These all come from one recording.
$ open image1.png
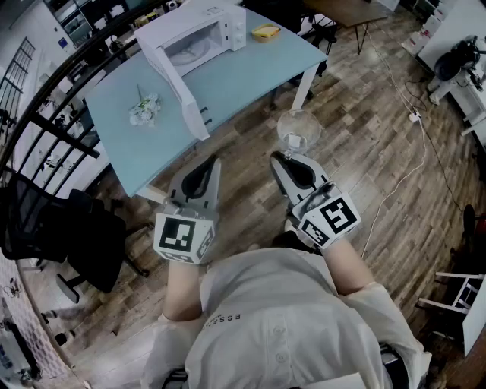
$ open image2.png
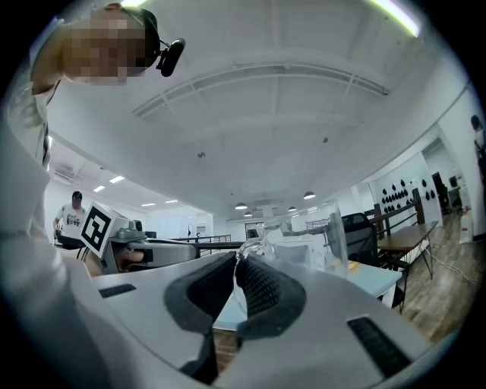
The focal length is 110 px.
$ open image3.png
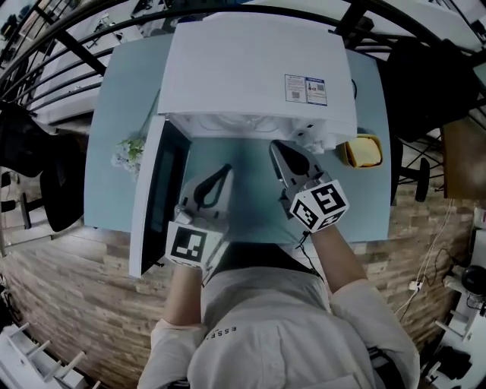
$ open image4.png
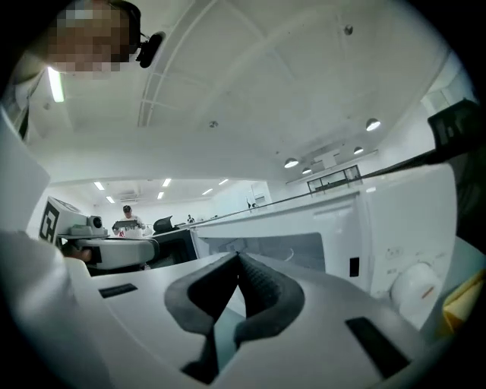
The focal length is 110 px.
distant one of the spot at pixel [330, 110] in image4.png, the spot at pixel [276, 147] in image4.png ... spot at pixel [276, 147] in image4.png
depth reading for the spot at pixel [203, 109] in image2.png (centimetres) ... 197
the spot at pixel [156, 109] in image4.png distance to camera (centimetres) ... 167
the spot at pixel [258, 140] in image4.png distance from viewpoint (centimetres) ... 365
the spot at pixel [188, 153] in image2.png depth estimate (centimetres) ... 301
